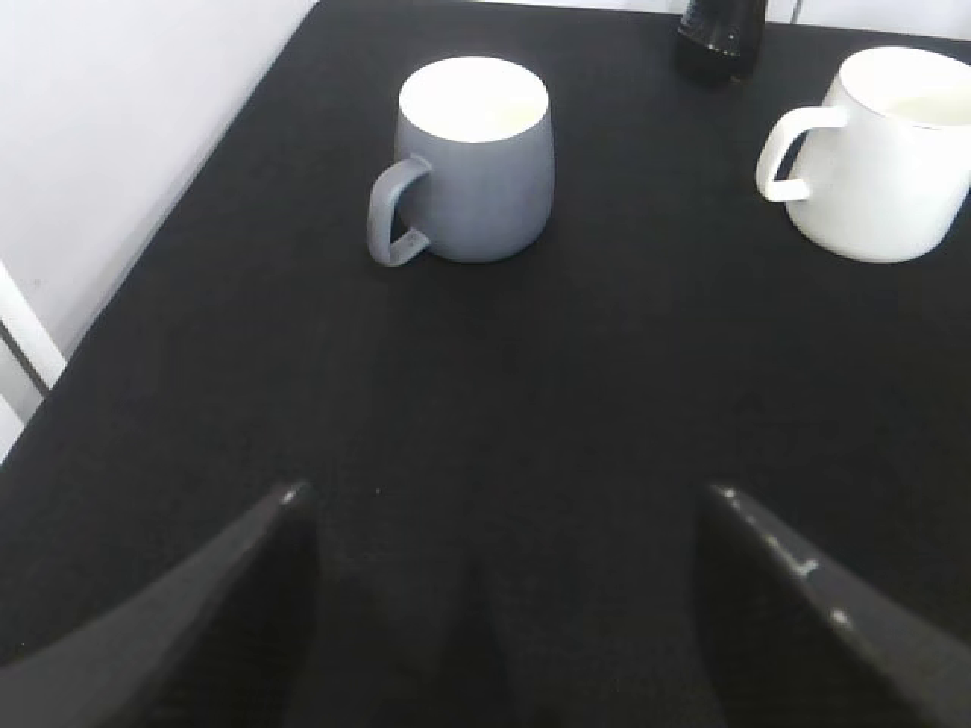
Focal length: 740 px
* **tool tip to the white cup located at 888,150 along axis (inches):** 11
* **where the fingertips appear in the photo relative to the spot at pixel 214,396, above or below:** below
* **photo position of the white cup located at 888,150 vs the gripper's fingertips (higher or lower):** higher
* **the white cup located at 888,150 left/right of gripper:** right
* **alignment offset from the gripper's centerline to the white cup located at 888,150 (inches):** right by 8 and up by 1
